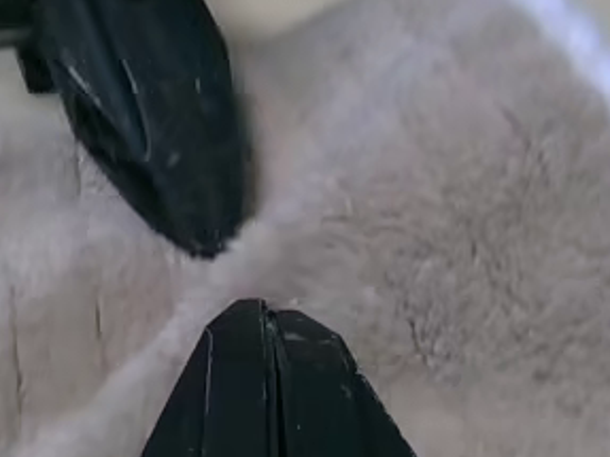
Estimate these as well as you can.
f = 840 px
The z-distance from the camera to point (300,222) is 149 mm.
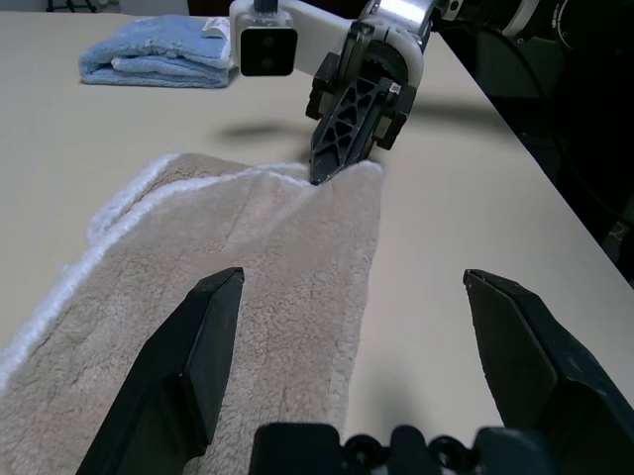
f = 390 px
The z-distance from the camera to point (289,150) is 322 mm.
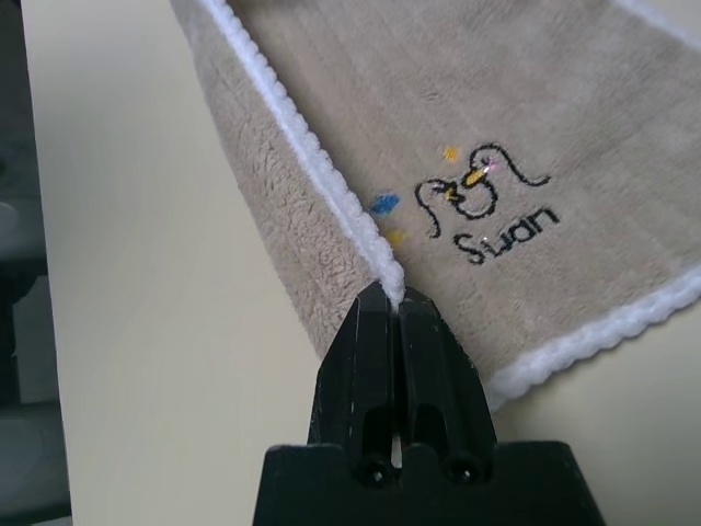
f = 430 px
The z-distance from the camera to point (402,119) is 189 mm.
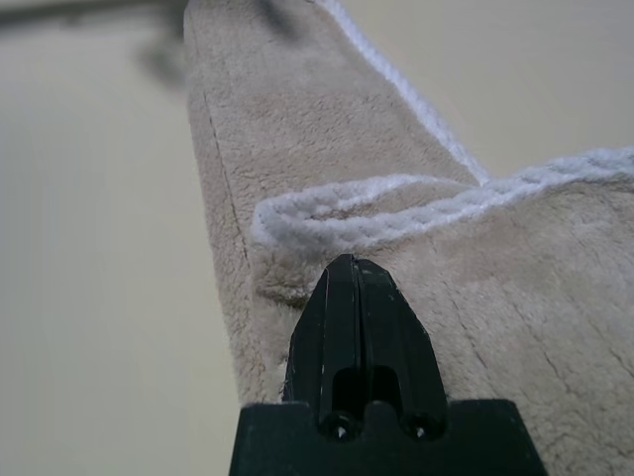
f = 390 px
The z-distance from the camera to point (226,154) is 169 mm.
